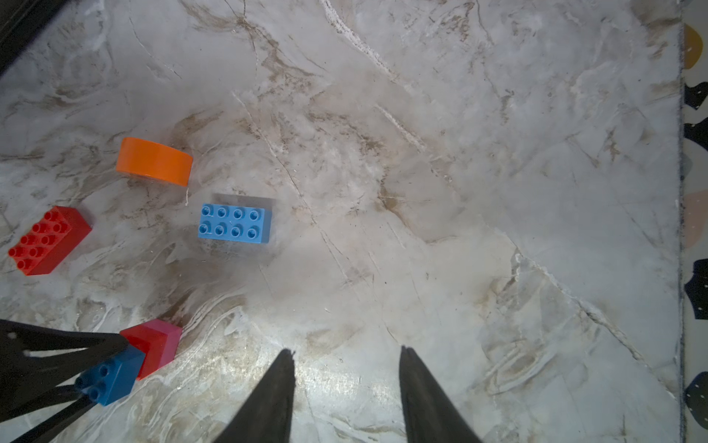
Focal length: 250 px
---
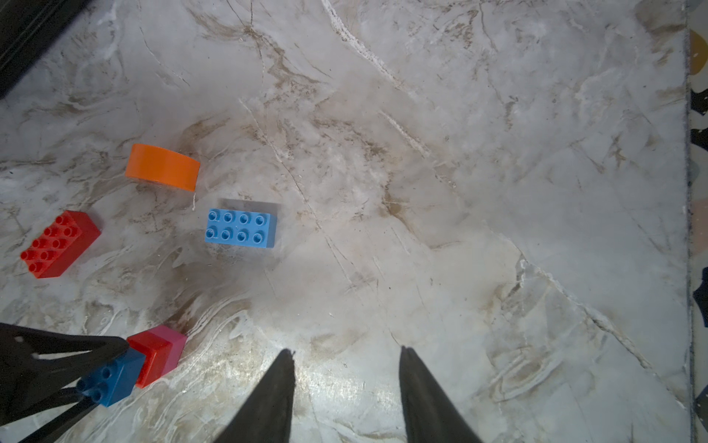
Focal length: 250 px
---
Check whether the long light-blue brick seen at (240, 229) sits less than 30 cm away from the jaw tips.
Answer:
Yes.
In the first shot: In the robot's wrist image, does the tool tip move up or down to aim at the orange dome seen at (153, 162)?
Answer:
up
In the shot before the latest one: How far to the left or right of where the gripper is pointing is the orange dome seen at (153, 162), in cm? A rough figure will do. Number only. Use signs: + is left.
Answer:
19
